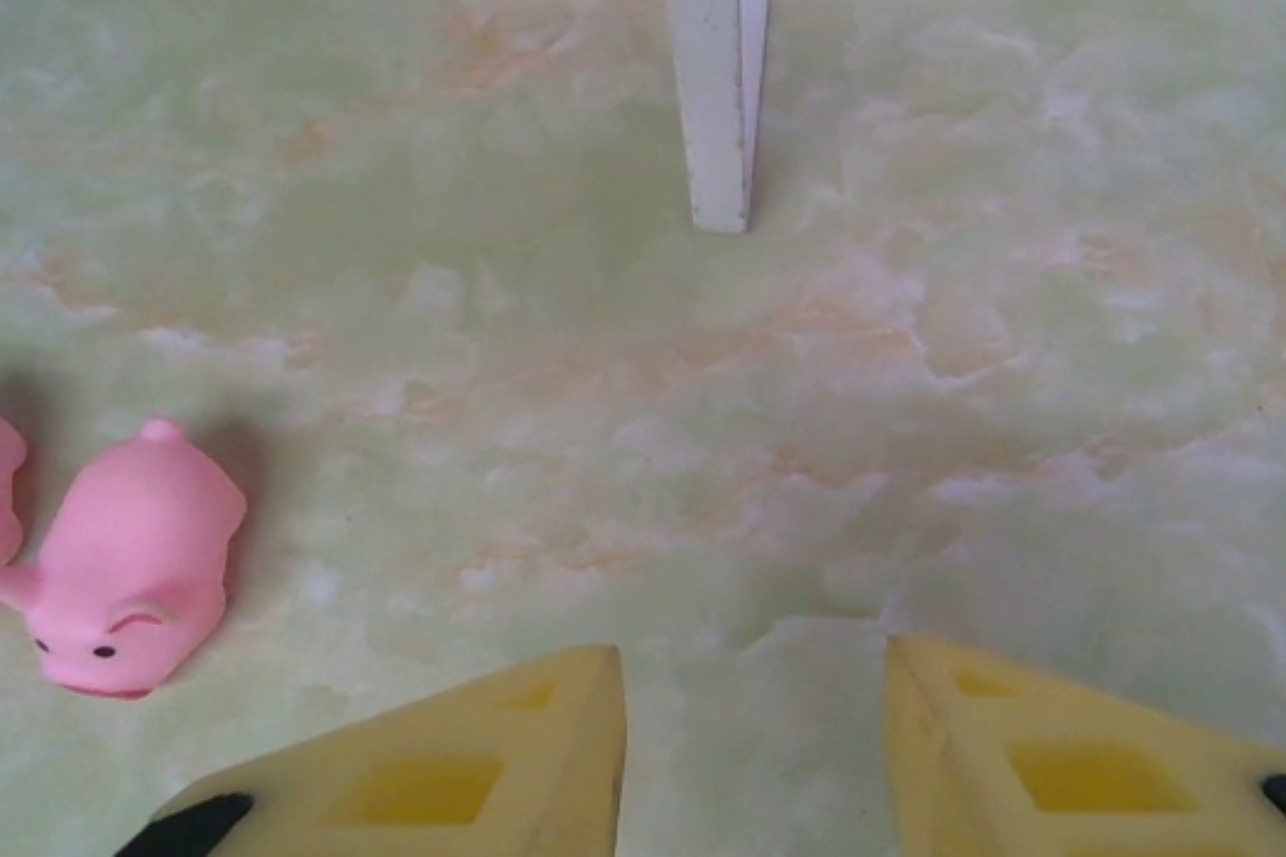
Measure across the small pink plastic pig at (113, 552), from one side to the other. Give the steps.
Physical size ≈ 3.5 cm
Opposite edges: (63, 503), (202, 639)
Size in the image = √((202 - 63)² + (639 - 503)²) = 194 px
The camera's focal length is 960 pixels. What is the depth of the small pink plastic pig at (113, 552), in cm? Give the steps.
Distance from the camera = focal length × physical size / size in the image = 960 × 3.5 / 194 = 17.3 cm
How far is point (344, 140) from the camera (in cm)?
23.6
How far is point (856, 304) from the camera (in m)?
0.214
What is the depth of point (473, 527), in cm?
19.4
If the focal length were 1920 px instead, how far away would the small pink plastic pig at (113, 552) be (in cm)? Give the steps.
Distance from the camera = focal length × physical size / size in the image = 1920 × 3.5 / 194 = 34.6 cm
